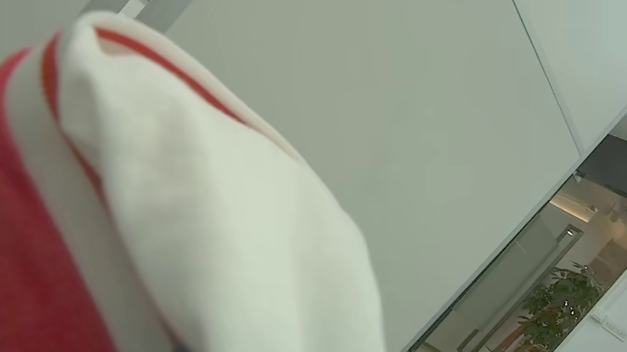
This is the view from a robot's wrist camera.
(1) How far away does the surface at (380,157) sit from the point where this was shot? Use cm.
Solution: roughly 84.5 centimetres
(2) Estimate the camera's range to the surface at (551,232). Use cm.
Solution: roughly 437.8 centimetres
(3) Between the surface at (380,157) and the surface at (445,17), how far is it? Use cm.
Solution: roughly 26.3 centimetres
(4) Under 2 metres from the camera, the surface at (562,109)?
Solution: yep
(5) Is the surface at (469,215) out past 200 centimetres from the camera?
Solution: nope
